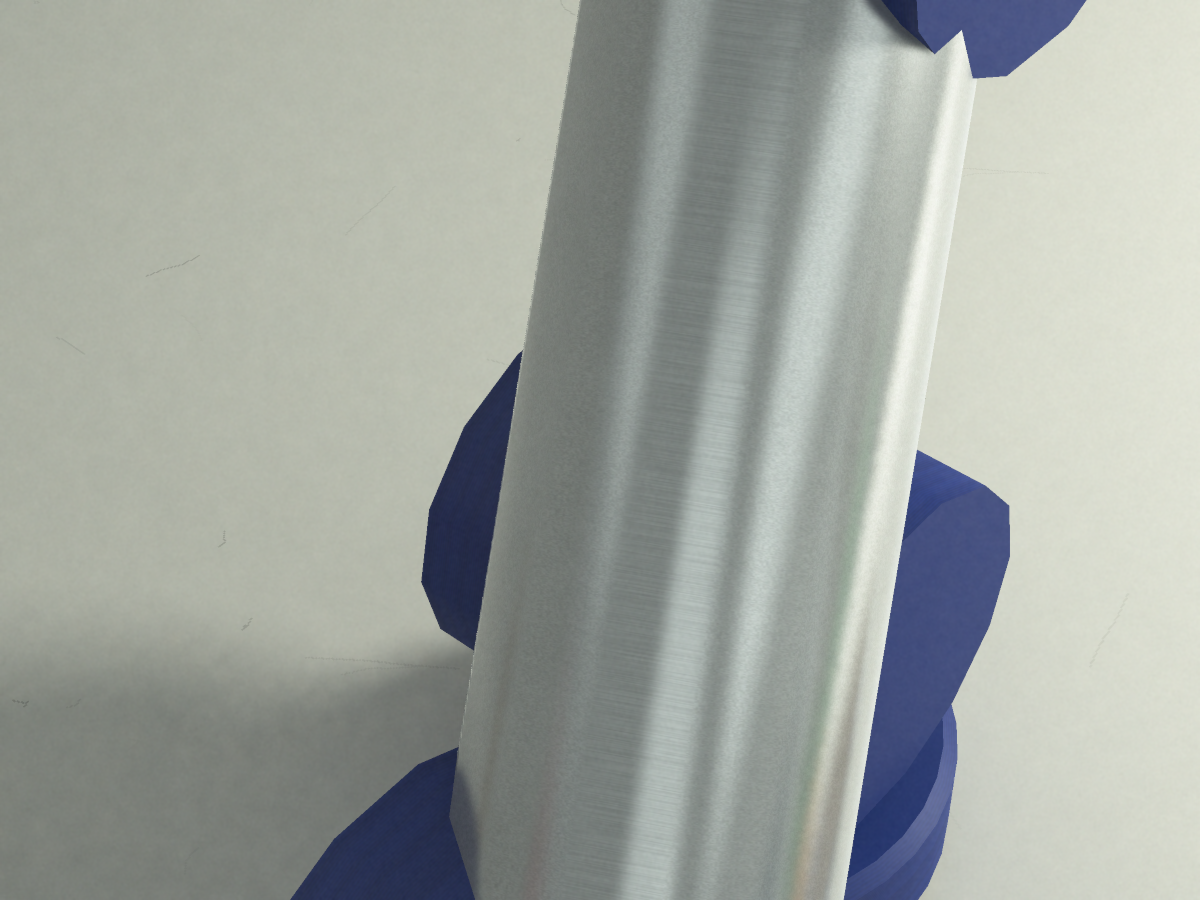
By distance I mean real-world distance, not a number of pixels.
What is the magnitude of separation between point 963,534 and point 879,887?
97 millimetres

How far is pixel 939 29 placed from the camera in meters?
0.378

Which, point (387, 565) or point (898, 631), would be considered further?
point (387, 565)

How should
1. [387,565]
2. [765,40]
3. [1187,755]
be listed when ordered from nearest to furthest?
[765,40] → [1187,755] → [387,565]

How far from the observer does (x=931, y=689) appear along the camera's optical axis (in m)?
0.535

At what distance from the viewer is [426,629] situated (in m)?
0.644

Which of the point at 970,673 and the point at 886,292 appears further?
the point at 970,673

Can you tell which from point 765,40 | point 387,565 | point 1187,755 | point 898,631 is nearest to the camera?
point 765,40

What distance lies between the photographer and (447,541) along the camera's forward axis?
0.520 m

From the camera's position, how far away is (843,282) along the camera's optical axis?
373 millimetres

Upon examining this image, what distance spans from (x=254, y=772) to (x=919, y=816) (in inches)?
7.27

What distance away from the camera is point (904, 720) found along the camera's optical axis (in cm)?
52.9

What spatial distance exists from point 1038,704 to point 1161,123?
288mm

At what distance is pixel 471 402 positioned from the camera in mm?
714

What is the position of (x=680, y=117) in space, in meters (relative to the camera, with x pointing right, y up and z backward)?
(0.014, 0.056, -0.372)

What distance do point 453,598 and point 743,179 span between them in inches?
7.35

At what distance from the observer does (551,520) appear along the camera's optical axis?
38.0 centimetres

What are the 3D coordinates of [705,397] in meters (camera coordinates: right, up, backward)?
(0.018, 0.009, -0.370)

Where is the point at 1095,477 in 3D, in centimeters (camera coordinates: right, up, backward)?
(15.4, -0.9, -68.4)

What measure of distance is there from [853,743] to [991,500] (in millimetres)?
132

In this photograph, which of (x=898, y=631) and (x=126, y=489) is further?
(x=126, y=489)

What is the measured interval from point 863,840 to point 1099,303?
26.7 centimetres

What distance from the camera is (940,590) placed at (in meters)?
0.508
